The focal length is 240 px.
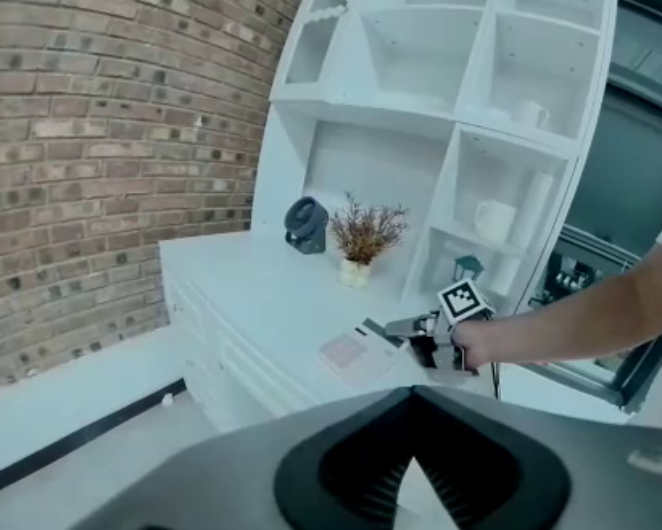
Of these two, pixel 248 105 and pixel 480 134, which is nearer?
pixel 480 134

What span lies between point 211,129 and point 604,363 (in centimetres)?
230.2

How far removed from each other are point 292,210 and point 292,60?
0.547 metres

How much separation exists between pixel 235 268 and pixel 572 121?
3.323ft

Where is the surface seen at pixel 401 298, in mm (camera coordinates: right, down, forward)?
(193, 94, 646)

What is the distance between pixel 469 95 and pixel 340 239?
0.499 m

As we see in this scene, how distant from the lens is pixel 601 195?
2.078 feet

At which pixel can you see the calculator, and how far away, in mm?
(350,350), 439 mm

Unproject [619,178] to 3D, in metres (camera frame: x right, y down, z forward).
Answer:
(1.227, -0.423, 0.559)

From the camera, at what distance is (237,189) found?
1047mm

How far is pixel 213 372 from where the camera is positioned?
2.224 ft

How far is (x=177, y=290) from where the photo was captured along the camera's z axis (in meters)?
0.711

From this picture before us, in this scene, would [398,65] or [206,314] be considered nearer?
[206,314]

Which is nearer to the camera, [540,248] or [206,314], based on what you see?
[540,248]

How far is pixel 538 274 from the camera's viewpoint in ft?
1.325

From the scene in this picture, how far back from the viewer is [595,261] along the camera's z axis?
2.181 feet

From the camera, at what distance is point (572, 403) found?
2.250ft

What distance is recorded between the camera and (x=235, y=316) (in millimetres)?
521
